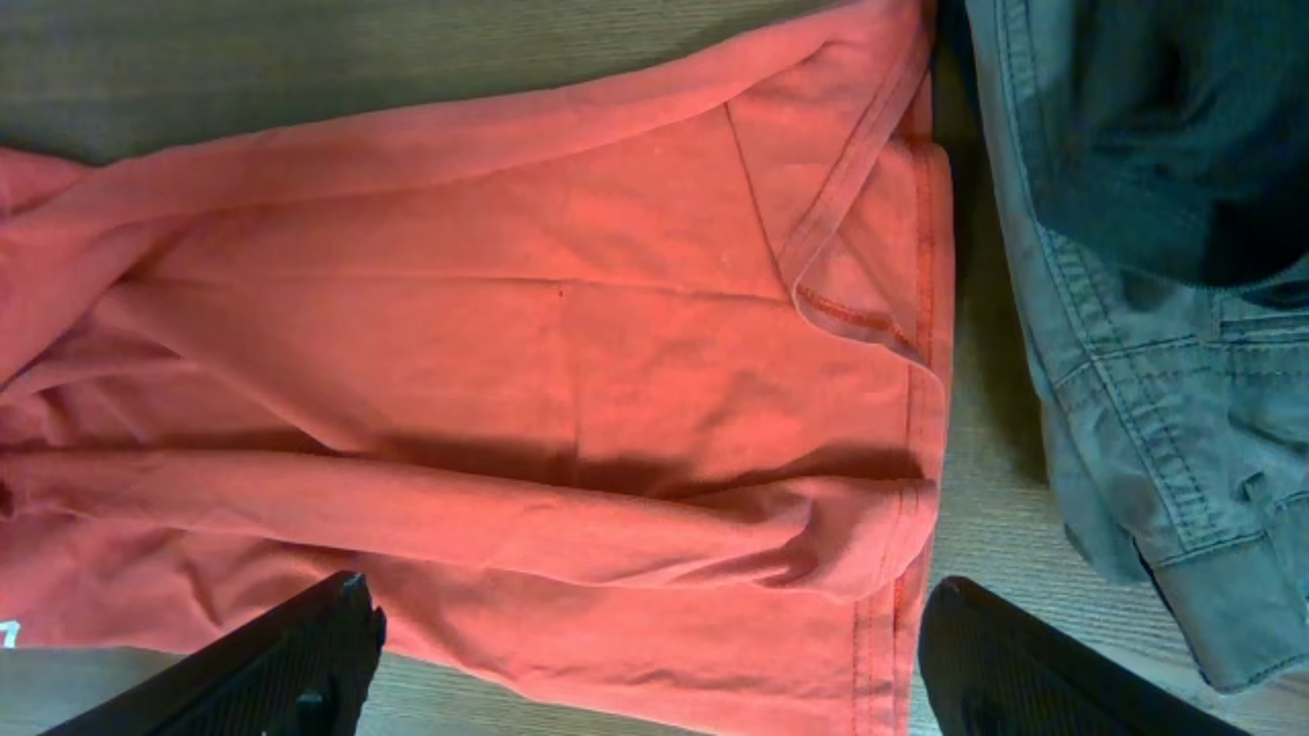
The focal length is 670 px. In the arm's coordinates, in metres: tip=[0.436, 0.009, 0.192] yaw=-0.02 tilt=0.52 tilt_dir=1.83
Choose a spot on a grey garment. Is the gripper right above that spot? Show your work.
Grey garment: at (1166, 360)
Going straight down, the gripper lands at: (721, 478)
Gap right in the image ≈ 0.137 m
Gap up in the image ≈ 0.045 m
Image right, in the arm's axes = (cos(yaw), sin(yaw)) = (cos(-0.02), sin(-0.02)) = (1.000, -0.020)
Image up, in the arm's axes = (-sin(yaw), cos(yaw)) = (0.020, 1.000)
Move = gap right * image right + gap up * image up = 0.137 * (1.000, -0.020) + 0.045 * (0.020, 1.000) = (0.138, 0.042) m
New position = tip + move = (0.436, 0.009) + (0.138, 0.042) = (0.574, 0.051) m
Length of the move = sqrt(0.138^2 + 0.042^2) = 0.144 m
Lined up (within 0.02 m)? 0.144 >= 0.02, so no
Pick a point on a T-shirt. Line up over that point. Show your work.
T-shirt: at (498, 350)
Going straight down, the gripper lands at: (721, 478)
Gap right in the image ≈ -0.104 m
Gap up in the image ≈ 0.057 m
Image right, in the arm's axes = (cos(yaw), sin(yaw)) = (cos(-0.02), sin(-0.02)) = (1.000, -0.020)
Image up, in the arm's axes = (-sin(yaw), cos(yaw)) = (0.020, 1.000)
Move = gap right * image right + gap up * image up = -0.104 * (1.000, -0.020) + 0.057 * (0.020, 1.000) = (-0.103, 0.059) m
New position = tip + move = (0.436, 0.009) + (-0.103, 0.059) = (0.333, 0.068) m
Length of the move = sqrt((-0.103)^2 + 0.059^2) = 0.119 m
Lined up to begin with (within 0.02 m)? 0.119 >= 0.02, so no
